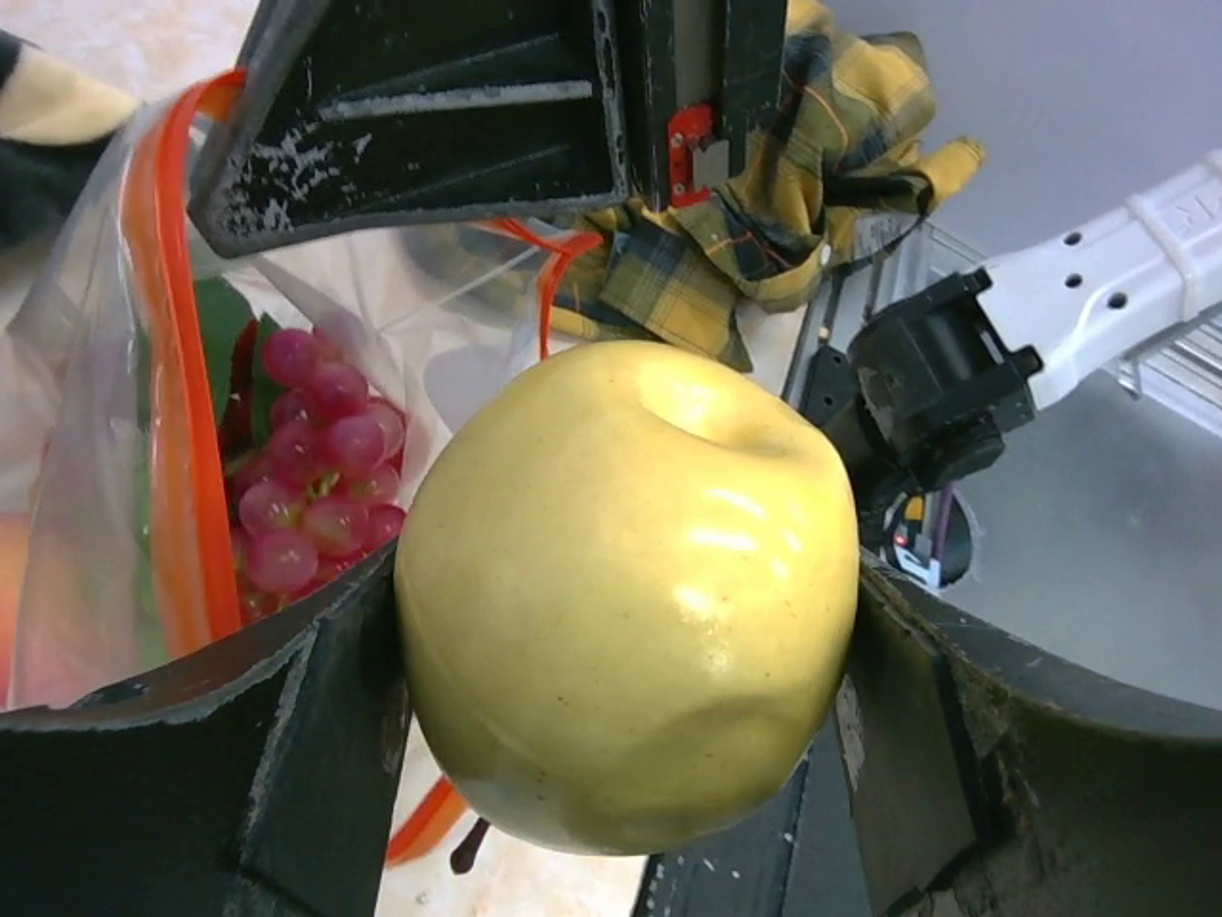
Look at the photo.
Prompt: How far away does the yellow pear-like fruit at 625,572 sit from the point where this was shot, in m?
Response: Looks like 0.090 m.

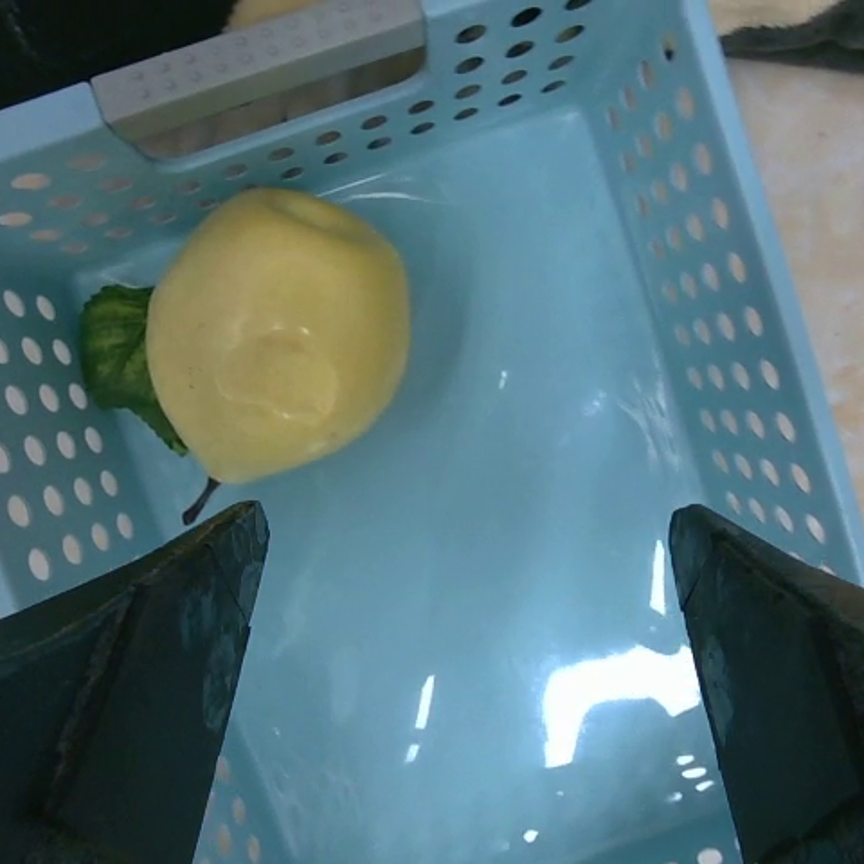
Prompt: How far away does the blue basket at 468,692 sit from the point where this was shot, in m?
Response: Looks like 0.257 m.

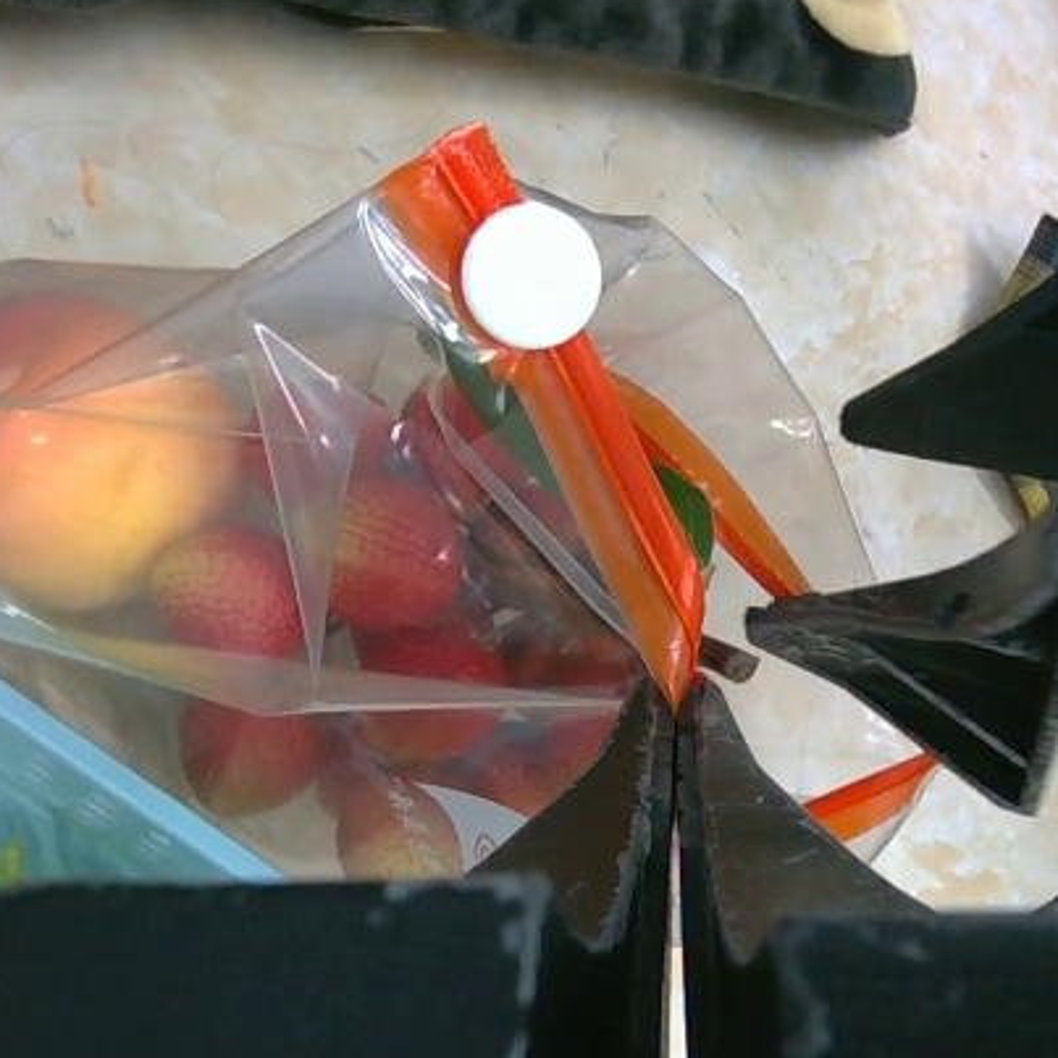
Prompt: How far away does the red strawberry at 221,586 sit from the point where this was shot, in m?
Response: Looks like 0.238 m.

